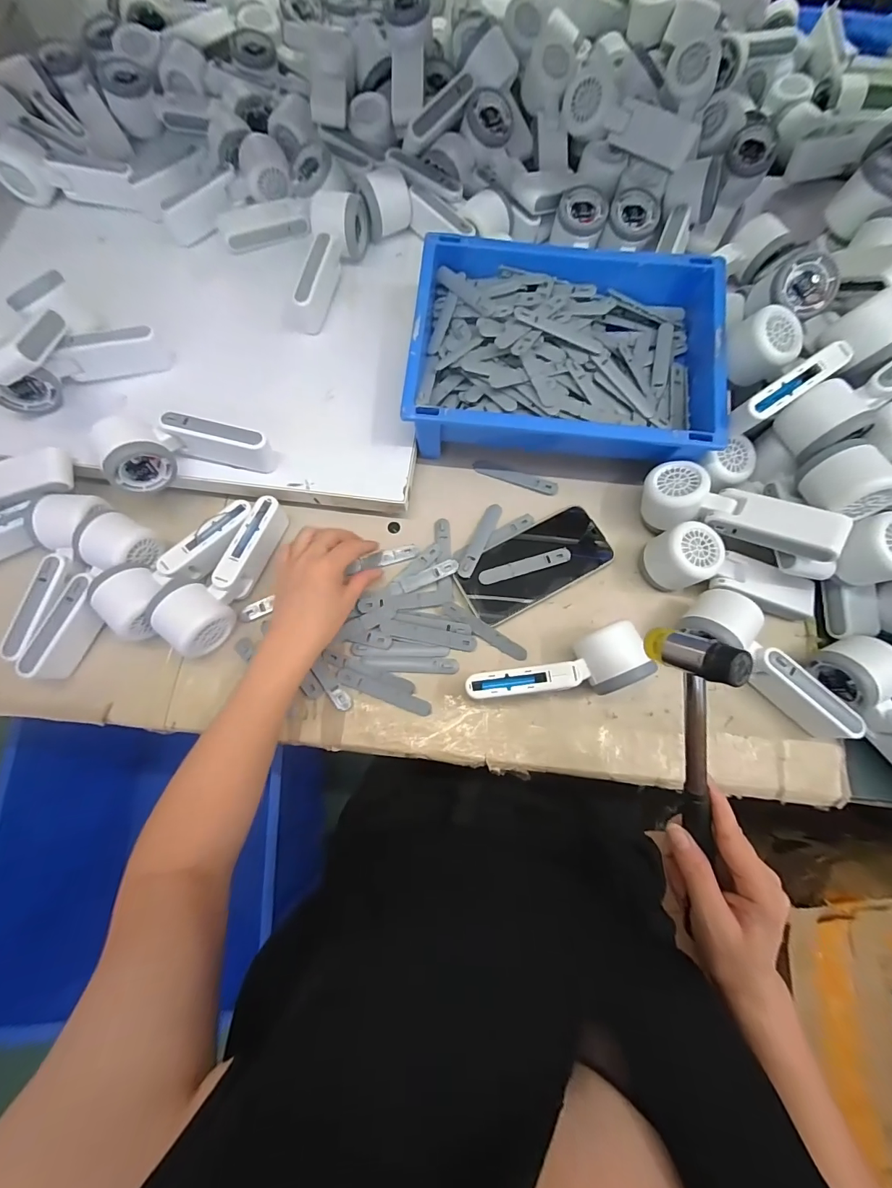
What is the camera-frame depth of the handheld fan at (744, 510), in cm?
40.1
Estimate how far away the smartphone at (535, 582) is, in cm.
44.0
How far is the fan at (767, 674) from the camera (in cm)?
39.2
